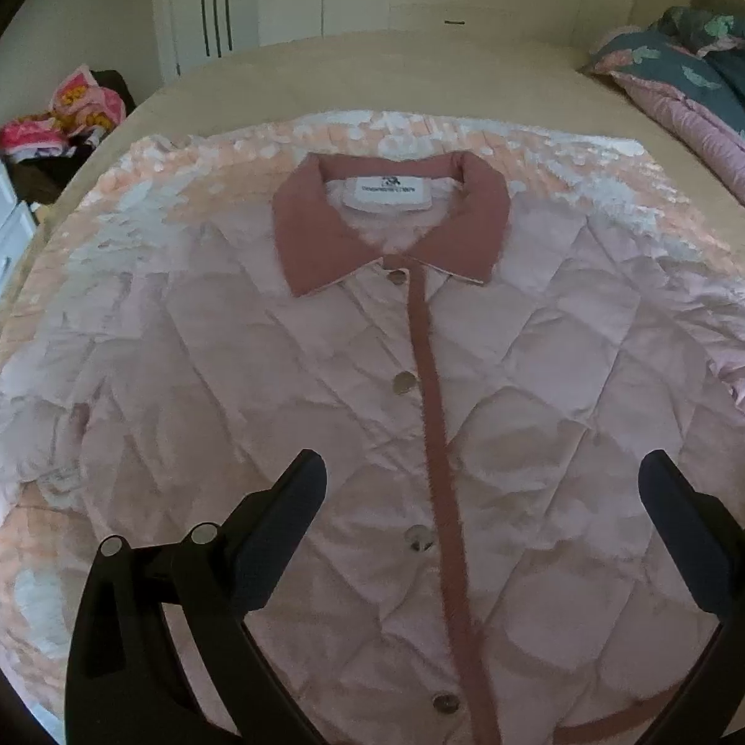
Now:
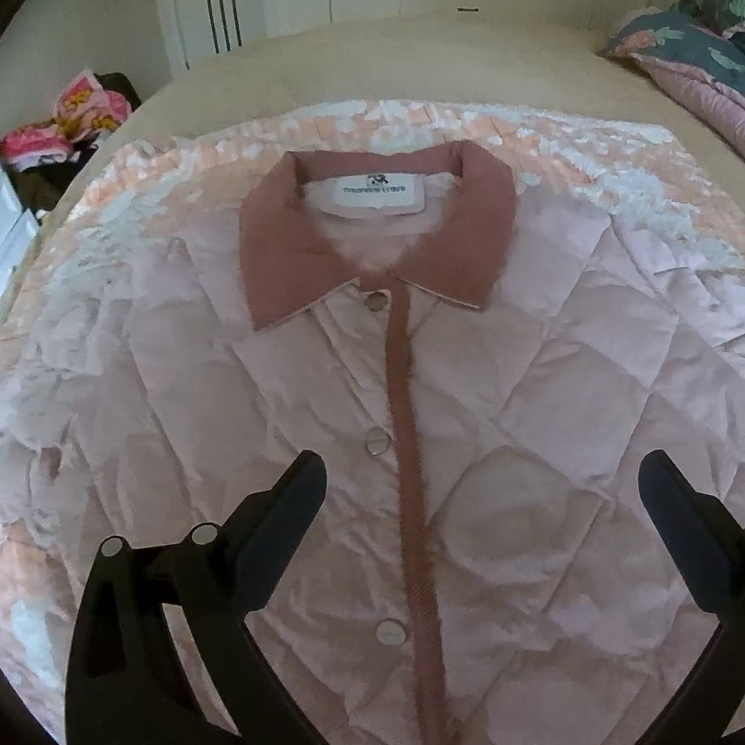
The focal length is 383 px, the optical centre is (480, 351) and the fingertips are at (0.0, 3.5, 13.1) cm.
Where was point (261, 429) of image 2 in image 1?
[302, 376]
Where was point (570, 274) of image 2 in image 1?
[554, 260]
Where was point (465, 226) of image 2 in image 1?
[469, 221]
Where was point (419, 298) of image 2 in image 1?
[433, 275]
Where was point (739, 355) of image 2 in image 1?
[692, 323]
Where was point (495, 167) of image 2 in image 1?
[492, 174]
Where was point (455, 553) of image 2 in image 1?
[471, 468]
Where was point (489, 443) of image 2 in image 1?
[496, 384]
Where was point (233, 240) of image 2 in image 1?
[266, 226]
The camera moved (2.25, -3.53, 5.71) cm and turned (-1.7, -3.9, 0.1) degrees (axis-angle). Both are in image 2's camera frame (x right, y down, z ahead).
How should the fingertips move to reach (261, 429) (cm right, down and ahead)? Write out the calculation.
Match in image 1: (302, 376)
Lens distortion: too large to triangulate
Estimated depth ≈ 19.0 cm
Right of the camera ≈ -12.5 cm
Down from the camera ≈ 4.5 cm
Offset = (right, down, depth) - fingertips = (-12.5, 4.5, 19.0) - (0.0, 3.5, 13.1) = (-12.5, 1.0, 5.9) cm
Between the fingers? no
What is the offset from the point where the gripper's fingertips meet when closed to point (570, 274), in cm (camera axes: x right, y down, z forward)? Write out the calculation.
Match in image 1: (554, 260)
Lens distortion: small
Without the rotation = (554, 260) rotated by (1.7, 3.9, -0.1) degrees = (582, 246)
Shift in y = 246 - 274 = -28 px
Pixels from centre = 246 - 351 = -105 px
Depth = (focal length * move down - pixels from centre * move ahead) / shift = (383 * (-3.53) - (-105) * 5.71) / (-28) = (-1351.99 - (-599.55)) / (-28) = -752.44 / (-28) = 26.9 cm
Right of the camera ≈ 6.5 cm
Down from the camera ≈ -5.5 cm
Offset = (right, down, depth) - fingertips = (6.5, -5.5, 26.9) - (0.0, 3.5, 13.1) = (6.5, -9.0, 13.8) cm
Between the fingers? no
